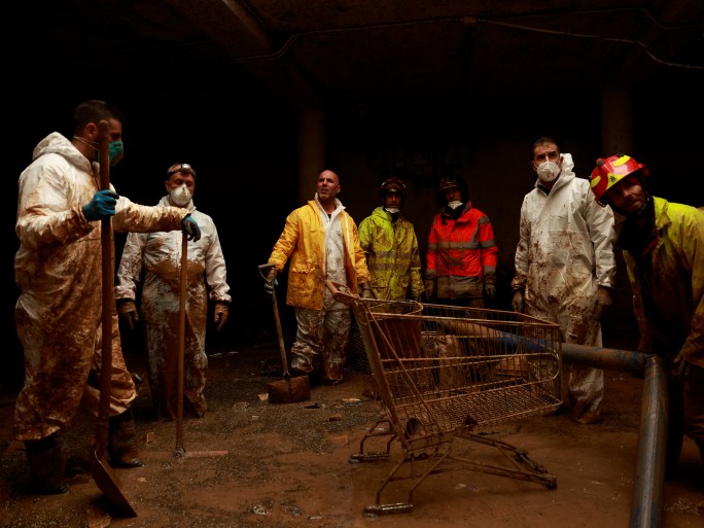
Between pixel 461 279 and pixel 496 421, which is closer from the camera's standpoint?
pixel 496 421

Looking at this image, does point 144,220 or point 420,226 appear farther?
point 420,226

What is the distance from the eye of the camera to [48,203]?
2985mm

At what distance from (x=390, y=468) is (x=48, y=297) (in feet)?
7.33

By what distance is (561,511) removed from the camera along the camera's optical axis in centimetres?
276

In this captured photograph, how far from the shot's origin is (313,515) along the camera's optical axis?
2.81m

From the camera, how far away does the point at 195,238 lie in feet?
12.1

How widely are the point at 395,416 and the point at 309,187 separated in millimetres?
5463

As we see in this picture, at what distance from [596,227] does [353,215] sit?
16.0ft

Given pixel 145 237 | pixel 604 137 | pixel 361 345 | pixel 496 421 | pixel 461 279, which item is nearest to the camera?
pixel 496 421

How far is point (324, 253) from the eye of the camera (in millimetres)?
5751

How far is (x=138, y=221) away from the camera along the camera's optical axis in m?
3.48

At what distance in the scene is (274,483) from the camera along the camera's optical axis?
3.25 m

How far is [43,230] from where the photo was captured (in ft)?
9.18

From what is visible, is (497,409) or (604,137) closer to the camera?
(497,409)

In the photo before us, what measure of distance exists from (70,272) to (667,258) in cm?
327

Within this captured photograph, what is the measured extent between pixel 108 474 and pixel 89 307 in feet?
3.09

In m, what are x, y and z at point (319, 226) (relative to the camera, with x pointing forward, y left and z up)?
(5.76, 0.34, 0.39)

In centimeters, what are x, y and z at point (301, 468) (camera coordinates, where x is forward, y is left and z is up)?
(347, 33, -132)

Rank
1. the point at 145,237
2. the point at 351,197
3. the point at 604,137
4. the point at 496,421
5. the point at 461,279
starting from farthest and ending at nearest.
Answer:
the point at 351,197 → the point at 604,137 → the point at 461,279 → the point at 145,237 → the point at 496,421

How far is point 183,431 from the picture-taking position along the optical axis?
14.2 feet

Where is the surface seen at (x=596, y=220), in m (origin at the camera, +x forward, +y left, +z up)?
(4.27, -1.96, 0.35)

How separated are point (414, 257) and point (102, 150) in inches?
169
